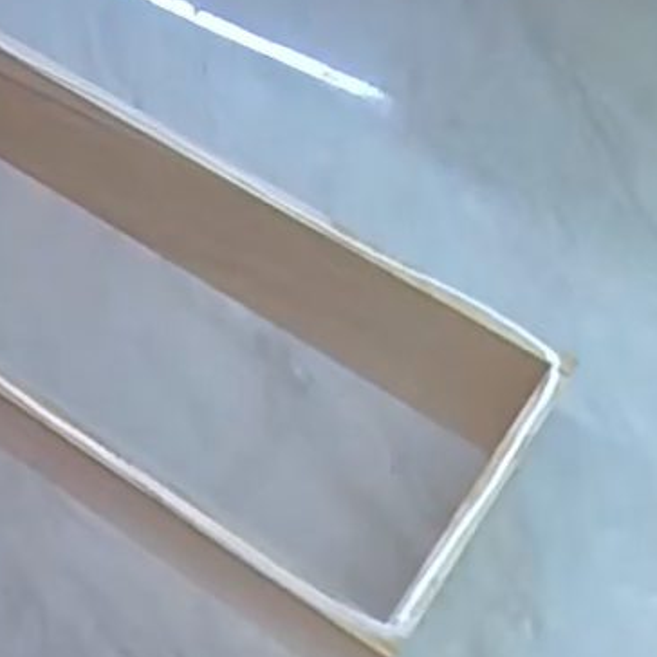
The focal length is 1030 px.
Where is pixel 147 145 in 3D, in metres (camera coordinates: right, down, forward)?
(-0.072, -0.071, 0.409)

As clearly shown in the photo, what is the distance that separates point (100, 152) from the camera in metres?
0.440

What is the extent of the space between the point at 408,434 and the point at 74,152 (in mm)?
191

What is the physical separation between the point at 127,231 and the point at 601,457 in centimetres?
23.4

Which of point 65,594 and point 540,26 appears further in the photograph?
point 540,26

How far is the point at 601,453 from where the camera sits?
43.9cm

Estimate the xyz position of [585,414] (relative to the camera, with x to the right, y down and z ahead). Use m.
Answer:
(0.107, 0.037, 0.441)

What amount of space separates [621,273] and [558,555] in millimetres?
142

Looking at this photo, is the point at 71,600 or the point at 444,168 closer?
the point at 71,600

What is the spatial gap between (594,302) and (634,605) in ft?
0.455

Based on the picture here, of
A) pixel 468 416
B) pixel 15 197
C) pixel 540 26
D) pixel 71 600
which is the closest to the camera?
pixel 71 600

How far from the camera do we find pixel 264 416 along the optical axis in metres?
0.452

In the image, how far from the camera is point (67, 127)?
17.23 inches

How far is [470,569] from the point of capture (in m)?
0.412

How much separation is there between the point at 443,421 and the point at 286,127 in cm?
17.6

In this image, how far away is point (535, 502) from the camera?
0.426 m

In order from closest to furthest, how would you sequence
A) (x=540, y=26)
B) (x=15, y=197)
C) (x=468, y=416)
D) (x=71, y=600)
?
(x=71, y=600), (x=468, y=416), (x=15, y=197), (x=540, y=26)

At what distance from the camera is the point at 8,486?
42.1 centimetres

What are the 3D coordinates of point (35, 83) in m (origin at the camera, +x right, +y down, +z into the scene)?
(-0.121, -0.100, 0.426)

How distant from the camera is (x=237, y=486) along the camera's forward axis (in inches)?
17.57

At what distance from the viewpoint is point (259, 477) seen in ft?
1.458

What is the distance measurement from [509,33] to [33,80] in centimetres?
24.9
